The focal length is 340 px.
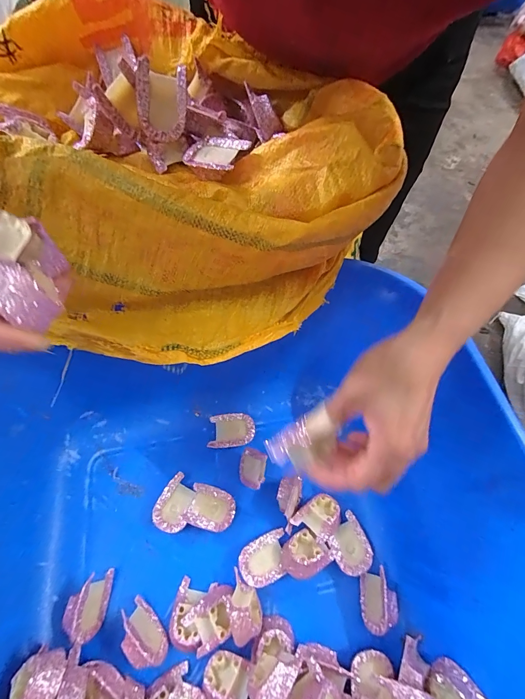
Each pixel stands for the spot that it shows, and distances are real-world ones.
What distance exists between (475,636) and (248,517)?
0.229 metres

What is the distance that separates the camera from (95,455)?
0.406 m

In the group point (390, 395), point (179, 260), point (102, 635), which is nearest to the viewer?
point (390, 395)

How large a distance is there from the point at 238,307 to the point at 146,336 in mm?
94

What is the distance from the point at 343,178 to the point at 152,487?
14.92 inches

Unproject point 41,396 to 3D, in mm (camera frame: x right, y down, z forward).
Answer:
(-241, 52, 368)

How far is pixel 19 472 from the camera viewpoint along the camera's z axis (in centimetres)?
35.3

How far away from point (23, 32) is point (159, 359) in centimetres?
34.7

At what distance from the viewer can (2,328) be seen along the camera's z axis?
0.552 ft

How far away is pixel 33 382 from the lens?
35.8 centimetres

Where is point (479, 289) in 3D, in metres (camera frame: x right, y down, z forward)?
(0.143, -0.039, 0.221)

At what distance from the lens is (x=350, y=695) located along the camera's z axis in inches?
11.74

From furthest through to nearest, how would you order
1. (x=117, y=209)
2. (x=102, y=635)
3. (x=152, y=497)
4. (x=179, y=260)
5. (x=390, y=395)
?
(x=152, y=497), (x=102, y=635), (x=179, y=260), (x=117, y=209), (x=390, y=395)

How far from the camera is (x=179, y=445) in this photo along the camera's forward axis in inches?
16.48

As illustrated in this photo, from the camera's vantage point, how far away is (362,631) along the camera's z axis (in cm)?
33.0

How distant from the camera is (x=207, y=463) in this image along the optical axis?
16.22 inches

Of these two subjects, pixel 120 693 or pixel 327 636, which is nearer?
pixel 120 693

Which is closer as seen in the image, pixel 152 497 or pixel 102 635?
pixel 102 635

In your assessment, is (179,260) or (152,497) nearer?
(179,260)

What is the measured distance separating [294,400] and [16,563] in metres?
0.335

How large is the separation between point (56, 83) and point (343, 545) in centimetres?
57.2

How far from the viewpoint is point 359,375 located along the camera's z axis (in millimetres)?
241

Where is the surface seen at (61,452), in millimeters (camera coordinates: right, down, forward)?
(-233, 120, 391)
